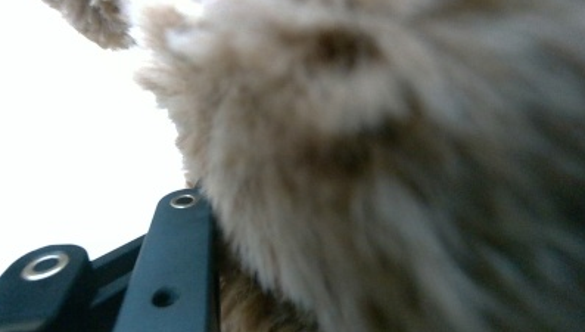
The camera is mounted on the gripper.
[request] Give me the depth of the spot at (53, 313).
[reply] 6 centimetres
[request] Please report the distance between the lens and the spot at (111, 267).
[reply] 8 centimetres
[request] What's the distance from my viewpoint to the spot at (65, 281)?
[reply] 6 centimetres
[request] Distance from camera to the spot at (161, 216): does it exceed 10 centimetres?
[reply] no
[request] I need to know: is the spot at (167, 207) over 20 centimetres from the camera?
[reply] no
